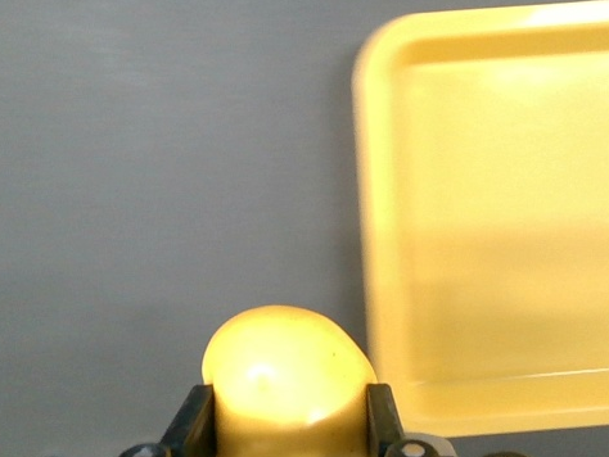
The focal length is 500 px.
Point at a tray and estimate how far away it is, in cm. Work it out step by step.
Location: (544, 145)
Endpoints: (540, 6), (565, 426)
Apparent size = sqrt((565 - 540)^2 + (426 - 6)^2) = 421 px
Actual size ≈ 25.4 cm
Distance = focal length * actual size / apparent size = 500 * 25.4 / 421 = 30.2 cm
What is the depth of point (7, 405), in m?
0.349
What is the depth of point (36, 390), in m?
0.347
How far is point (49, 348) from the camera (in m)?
0.341
